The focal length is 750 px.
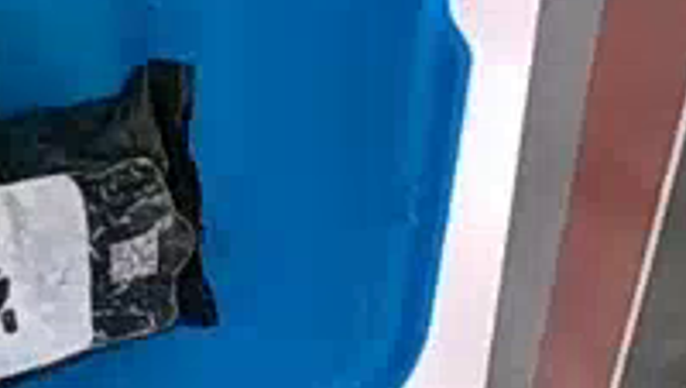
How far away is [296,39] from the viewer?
0.233 meters

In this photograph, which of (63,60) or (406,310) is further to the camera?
(406,310)

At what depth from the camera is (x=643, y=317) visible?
365.1cm

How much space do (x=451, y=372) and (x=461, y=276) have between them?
0.226 ft

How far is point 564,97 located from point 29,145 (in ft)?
7.246

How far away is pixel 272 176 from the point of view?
0.253 meters

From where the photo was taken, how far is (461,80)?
0.228 m

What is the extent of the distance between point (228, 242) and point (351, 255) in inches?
1.90

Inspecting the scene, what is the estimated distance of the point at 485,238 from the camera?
1.468ft

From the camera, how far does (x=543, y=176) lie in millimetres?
2311

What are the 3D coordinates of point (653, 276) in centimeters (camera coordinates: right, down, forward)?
(136.3, 38.0, 356.6)

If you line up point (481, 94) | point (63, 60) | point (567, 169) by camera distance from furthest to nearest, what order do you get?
point (567, 169)
point (481, 94)
point (63, 60)

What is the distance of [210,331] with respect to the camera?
0.804 ft

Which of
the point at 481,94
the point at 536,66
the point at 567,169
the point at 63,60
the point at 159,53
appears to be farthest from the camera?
the point at 567,169

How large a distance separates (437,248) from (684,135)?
3327 mm

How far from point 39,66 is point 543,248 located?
7.831 ft

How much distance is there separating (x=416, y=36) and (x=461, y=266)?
239 mm

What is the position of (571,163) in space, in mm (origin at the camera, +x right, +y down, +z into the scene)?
(676, -87, 2412)

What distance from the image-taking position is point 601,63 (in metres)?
2.503

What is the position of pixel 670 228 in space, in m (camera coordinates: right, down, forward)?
(1.411, 0.162, 3.529)

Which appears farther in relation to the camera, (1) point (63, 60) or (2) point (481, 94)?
(2) point (481, 94)

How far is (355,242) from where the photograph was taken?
9.77 inches

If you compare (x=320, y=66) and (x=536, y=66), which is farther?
(x=536, y=66)
